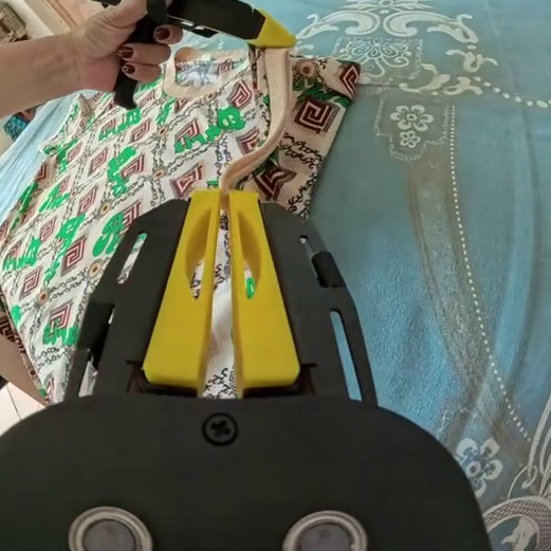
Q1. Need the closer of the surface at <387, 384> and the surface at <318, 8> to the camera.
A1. the surface at <387, 384>

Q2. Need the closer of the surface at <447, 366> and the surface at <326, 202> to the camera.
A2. the surface at <447, 366>

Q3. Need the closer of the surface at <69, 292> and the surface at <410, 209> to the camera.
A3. the surface at <410, 209>

